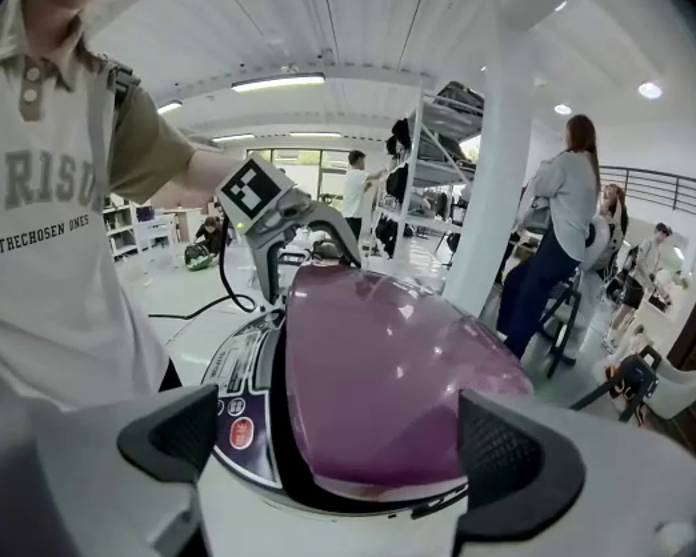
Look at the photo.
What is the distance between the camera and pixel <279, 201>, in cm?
The camera sees pixel <279, 201> at a depth of 22.2 centimeters.
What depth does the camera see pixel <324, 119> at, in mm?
The distance between the lens and pixel <324, 119> is 3721 millimeters.
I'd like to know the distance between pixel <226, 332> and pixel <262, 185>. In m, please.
The real-world distance between pixel <226, 332> and pixel <262, 185> is approximately 1.730 meters.
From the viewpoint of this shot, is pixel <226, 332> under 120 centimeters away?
No.
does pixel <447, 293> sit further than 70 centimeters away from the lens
Yes.
